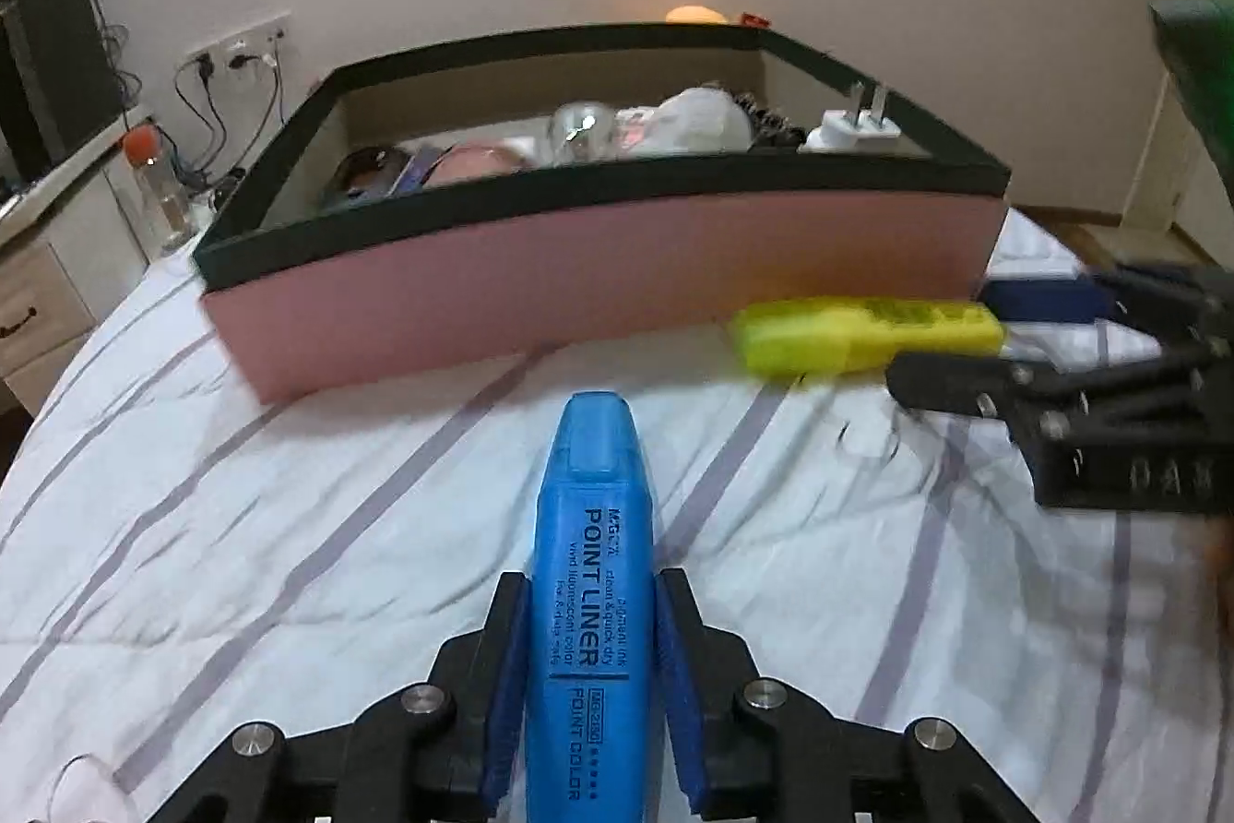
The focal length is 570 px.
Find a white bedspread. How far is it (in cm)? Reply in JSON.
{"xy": [230, 538], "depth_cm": 13.3}
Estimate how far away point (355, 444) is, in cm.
15.3
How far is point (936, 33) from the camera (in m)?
1.085
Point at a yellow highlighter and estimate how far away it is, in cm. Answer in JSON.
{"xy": [866, 336], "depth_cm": 15.4}
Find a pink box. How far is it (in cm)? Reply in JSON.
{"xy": [599, 280], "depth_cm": 16.2}
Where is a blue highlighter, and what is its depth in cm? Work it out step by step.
Position in the image: (589, 602)
Endpoints: (530, 620), (654, 622)
Size in the image = sqrt((654 - 530)**2 + (622 - 620)**2) = 124 px
Actual size ~ 2.3 cm
Distance = focal length * actual size / size in the image = 570 * 2.3 / 124 = 10.6 cm
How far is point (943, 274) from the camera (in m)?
0.180
